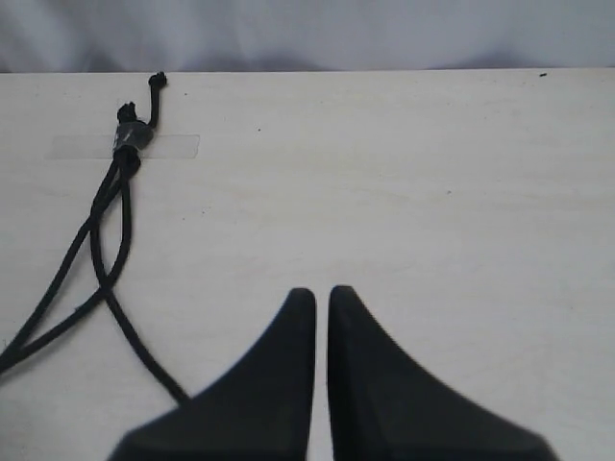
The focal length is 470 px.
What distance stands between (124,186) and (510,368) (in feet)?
1.06

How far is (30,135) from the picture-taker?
1.529 feet

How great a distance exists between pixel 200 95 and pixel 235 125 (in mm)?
65

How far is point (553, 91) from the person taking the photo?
1.479 ft

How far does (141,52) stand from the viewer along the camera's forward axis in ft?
1.67

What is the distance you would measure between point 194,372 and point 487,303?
7.80 inches

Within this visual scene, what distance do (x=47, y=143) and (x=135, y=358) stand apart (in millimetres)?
256

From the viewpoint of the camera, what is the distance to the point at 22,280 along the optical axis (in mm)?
358

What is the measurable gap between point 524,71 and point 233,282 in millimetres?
353

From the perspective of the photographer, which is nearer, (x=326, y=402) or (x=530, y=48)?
(x=326, y=402)

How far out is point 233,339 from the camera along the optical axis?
317 mm

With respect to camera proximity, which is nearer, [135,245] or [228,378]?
[228,378]

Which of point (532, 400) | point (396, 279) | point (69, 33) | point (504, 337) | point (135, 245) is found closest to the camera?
point (532, 400)

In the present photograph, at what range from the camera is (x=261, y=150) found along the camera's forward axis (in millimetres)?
431

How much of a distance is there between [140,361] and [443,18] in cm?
38.8

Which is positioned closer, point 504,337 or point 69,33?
point 504,337

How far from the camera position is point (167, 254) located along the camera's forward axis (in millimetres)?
365

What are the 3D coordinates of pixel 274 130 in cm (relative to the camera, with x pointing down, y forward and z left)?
(-7.8, 44.7, 3.0)

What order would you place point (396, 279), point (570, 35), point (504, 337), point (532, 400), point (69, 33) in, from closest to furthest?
point (532, 400), point (504, 337), point (396, 279), point (570, 35), point (69, 33)

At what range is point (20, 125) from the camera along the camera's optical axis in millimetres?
478

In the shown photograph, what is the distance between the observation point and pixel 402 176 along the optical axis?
39.7 cm

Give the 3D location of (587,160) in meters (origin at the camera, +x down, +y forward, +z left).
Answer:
(-0.043, 0.393, -0.231)

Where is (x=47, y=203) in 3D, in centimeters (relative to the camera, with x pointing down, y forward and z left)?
(-0.8, 40.8, 22.1)
